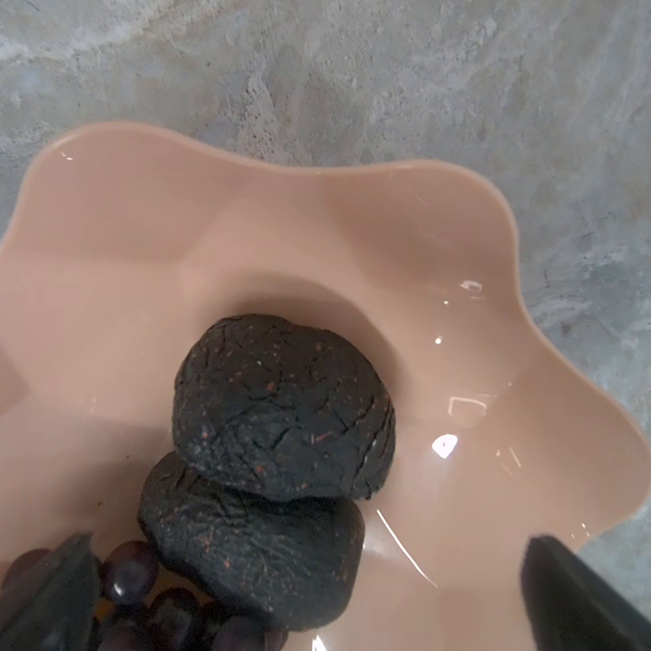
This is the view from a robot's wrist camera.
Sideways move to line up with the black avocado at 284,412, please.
1.1 centimeters left
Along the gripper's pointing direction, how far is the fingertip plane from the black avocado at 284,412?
4.5 centimeters
